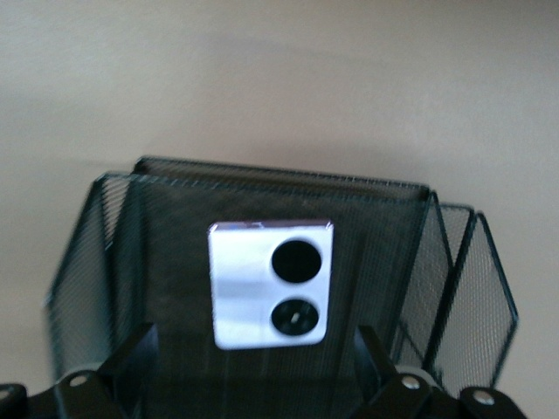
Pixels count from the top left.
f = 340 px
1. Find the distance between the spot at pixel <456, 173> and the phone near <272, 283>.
about 196 mm
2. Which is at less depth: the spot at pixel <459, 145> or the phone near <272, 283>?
the phone near <272, 283>
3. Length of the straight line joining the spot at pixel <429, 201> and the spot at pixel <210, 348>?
about 240 mm
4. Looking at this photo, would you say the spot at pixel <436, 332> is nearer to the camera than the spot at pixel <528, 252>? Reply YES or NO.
YES
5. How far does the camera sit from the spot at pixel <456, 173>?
about 293 mm
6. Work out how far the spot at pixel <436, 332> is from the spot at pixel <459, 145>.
about 155 mm
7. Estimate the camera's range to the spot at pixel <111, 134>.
about 255 mm
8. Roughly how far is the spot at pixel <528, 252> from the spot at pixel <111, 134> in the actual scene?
about 389 mm
